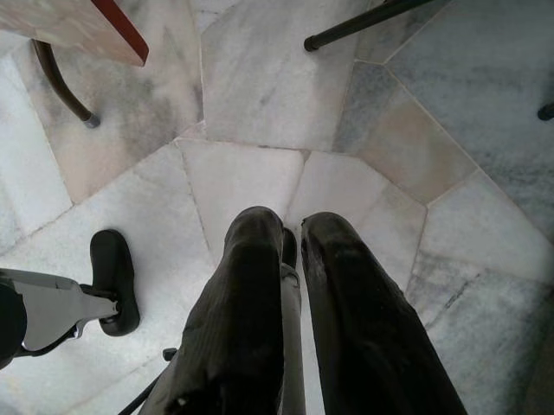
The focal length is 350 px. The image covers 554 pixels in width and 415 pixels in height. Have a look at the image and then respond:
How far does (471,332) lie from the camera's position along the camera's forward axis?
25.00 inches

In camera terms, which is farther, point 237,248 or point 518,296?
point 518,296

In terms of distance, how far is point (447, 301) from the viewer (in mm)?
636

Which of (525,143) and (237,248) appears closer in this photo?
(237,248)

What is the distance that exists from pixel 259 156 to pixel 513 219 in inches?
18.97

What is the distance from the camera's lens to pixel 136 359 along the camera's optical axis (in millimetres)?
657

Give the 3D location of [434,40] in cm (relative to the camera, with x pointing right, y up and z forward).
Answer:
(28.9, 30.0, 62.3)

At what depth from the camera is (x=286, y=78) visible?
63.9 centimetres

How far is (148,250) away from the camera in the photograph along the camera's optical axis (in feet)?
2.144

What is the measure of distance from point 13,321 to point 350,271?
416 millimetres

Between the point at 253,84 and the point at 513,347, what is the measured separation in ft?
2.250

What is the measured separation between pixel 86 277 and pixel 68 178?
19.4 centimetres

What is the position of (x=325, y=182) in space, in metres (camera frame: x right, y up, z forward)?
(0.093, 0.040, 0.638)

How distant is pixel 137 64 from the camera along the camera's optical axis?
0.388 meters

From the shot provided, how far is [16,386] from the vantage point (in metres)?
0.675

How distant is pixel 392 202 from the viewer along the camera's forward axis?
2.085ft
